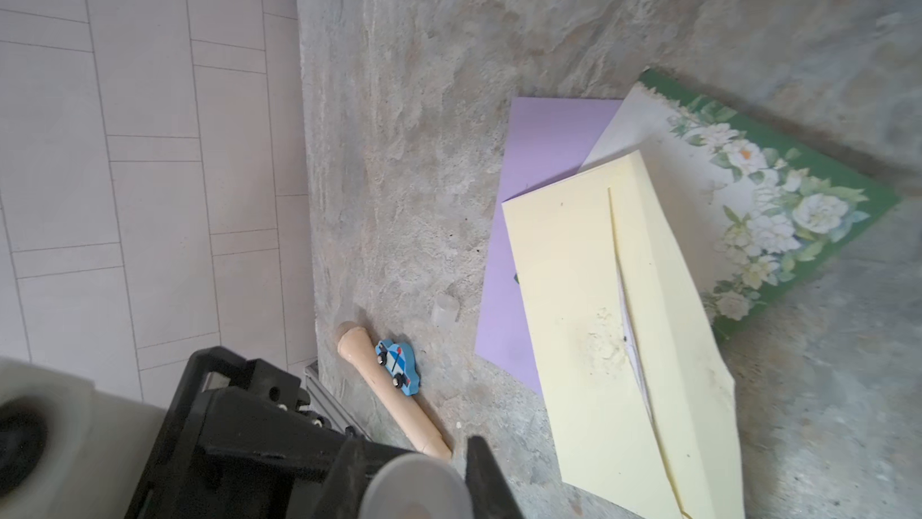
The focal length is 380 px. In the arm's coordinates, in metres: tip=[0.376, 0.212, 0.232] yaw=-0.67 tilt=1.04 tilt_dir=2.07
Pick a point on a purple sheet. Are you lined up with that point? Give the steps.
Purple sheet: pixel (554, 128)
Going straight down, the gripper lands at: (693, 328)
Error right in the image ≈ -0.107 m
Error up in the image ≈ 0.106 m
Image right, in the arm's axes = (cos(yaw), sin(yaw)) = (cos(-0.67), sin(-0.67)) = (0.784, -0.621)
Image up, in the arm's axes = (-sin(yaw), cos(yaw)) = (0.621, 0.784)
Move = error right * image right + error up * image up = -0.107 * (0.784, -0.621) + 0.106 * (0.621, 0.784) = (-0.018, 0.150) m
New position = tip + move = (0.376, 0.212) + (-0.018, 0.150) = (0.358, 0.362) m
Distance to move = sqrt((-0.018)^2 + 0.150^2) = 0.151 m
Lined up (within 0.02 m)? 0.151 >= 0.02, so no
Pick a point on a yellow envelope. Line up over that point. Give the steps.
Yellow envelope: pixel (659, 460)
Going straight down, the gripper lands at: (693, 328)
Error right in the image ≈ -0.023 m
Error up in the image ≈ -0.092 m
Image right, in the arm's axes = (cos(yaw), sin(yaw)) = (cos(-0.67), sin(-0.67)) = (0.784, -0.621)
Image up, in the arm's axes = (-sin(yaw), cos(yaw)) = (0.621, 0.784)
Move = error right * image right + error up * image up = -0.023 * (0.784, -0.621) + (-0.092) * (0.621, 0.784) = (-0.075, -0.058) m
New position = tip + move = (0.376, 0.212) + (-0.075, -0.058) = (0.301, 0.154) m
Distance to move = sqrt((-0.075)^2 + (-0.058)^2) = 0.095 m
Already lined up (within 0.02 m)? 0.095 >= 0.02, so no
